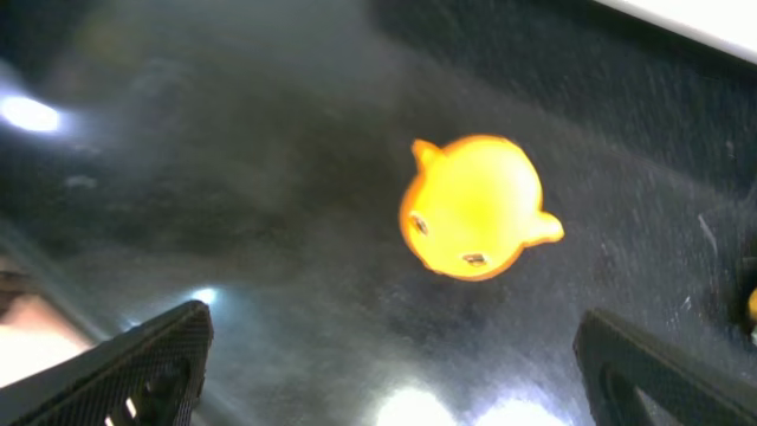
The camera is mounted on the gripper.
Set the gripper width for the yellow toy at (474, 218): how wide is it, in centimetres? Digits only.
6.1
